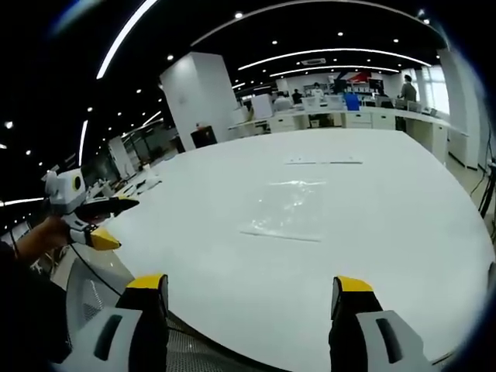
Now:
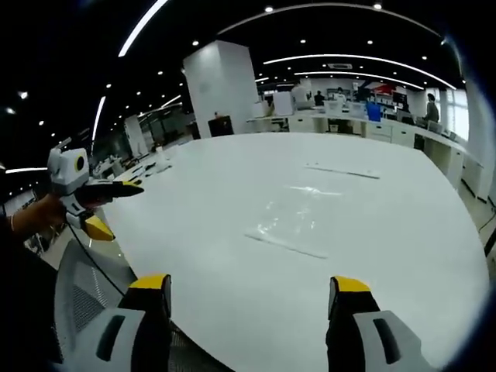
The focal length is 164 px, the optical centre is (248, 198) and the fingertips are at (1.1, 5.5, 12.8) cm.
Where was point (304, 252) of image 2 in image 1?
[298, 238]
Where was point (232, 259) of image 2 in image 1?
[230, 255]
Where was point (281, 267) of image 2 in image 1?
[278, 256]
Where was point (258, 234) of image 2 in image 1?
[252, 230]
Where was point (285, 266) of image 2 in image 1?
[282, 254]
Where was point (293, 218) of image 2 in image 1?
[283, 210]
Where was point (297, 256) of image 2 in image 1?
[292, 244]
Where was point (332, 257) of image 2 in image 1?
[326, 240]
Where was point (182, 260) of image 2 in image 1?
[182, 264]
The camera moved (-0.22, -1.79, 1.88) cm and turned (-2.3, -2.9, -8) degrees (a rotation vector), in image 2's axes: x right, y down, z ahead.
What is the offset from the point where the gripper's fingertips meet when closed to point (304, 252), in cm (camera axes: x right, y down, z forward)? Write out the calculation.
Same point in image 1: (298, 238)
Lens distortion: too large to triangulate
Estimated depth ≈ 26.5 cm
Right of the camera ≈ 9.7 cm
Down from the camera ≈ 9.5 cm
From the fingertips = (right, down, depth) − fingertips = (9.7, 9.5, 26.5) − (1.1, 5.5, 12.8) = (8.6, 4.0, 13.7) cm
Between the fingers? no
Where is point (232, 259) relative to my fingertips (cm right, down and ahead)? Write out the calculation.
Same point in image 1: (230, 255)
Lens distortion: small
Corrected for the turn = (230, 255) rotated by (2.3, 2.9, 8) degrees = (231, 245)
Parallax in y = 245 − 259 = -14 px
Pixels from centre = 245 − 198 = 47 px
Depth = (focal length × move down − pixels from centre × move ahead) ÷ parallax = (164 × (-1.79) − 47 × 1.88) ÷ (-14) = (-293.56 − 88.36) ÷ (-14) = -381.92 ÷ (-14) = 27.3 cm
Right of the camera ≈ -2.9 cm
Down from the camera ≈ 10.7 cm
From the fingertips = (right, down, depth) − fingertips = (-2.9, 10.7, 27.3) − (1.1, 5.5, 12.8) = (-4.0, 5.2, 14.5) cm
Between the fingers? no
